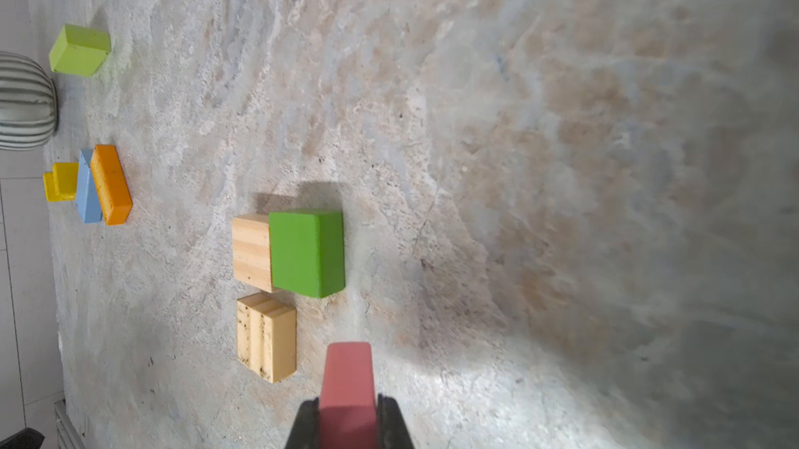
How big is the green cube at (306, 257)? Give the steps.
Real size ≈ 3.1 cm
Edge pixels: (305, 209), (308, 295)
Apparent size = √((308 − 305)² + (295 − 209)²) = 86 px
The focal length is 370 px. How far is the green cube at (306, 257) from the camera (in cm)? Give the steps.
Distance from the camera = focal length × real size ÷ apparent size = 370 × 3.1 ÷ 86 = 13.3 cm
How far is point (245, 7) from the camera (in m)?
0.180
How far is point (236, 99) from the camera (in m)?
0.192
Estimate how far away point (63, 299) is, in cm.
51.0
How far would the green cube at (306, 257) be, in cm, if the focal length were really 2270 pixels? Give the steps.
Distance from the camera = focal length × real size ÷ apparent size = 2270 × 3.1 ÷ 86 = 81.8 cm
